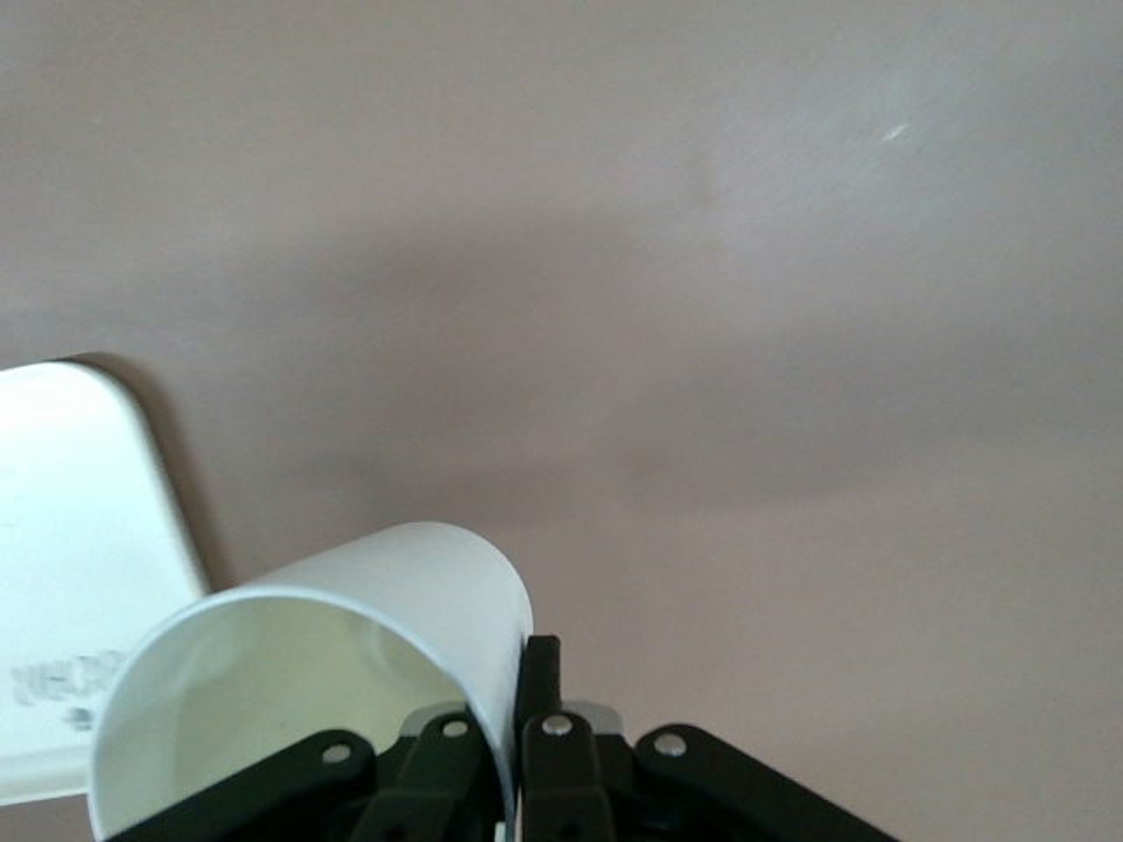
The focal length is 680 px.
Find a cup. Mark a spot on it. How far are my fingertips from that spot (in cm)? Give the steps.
Where the fingertips would meet: at (520, 670), depth ≈ 16.4 cm
Cup: at (399, 621), depth ≈ 11.0 cm
Forward = object depth - fingertip depth = 11.0 - 16.4 = -5.4 cm
Right of the fingertips ≈ -1.6 cm
Down from the fingertips ≈ -2.8 cm
Total distance = √(forward² + right² + down²) = √((-5.4)² + (-1.6)² + (-2.8)²) = 6.3 cm
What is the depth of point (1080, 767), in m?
0.337
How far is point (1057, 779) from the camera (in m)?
0.340
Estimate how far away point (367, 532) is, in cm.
31.9
